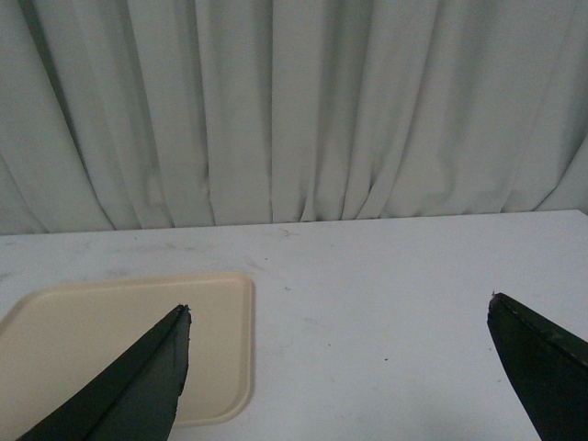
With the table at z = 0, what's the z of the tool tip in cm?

26.4 cm

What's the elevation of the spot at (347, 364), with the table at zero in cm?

0.0 cm

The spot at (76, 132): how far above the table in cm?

18.0 cm

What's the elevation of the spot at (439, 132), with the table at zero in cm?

16.4 cm

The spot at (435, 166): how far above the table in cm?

10.5 cm

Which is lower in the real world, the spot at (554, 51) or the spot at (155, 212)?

the spot at (155, 212)

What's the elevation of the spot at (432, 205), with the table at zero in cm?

2.5 cm

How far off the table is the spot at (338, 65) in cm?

26.2 cm

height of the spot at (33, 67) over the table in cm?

27.2 cm

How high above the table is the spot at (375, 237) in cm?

0.0 cm

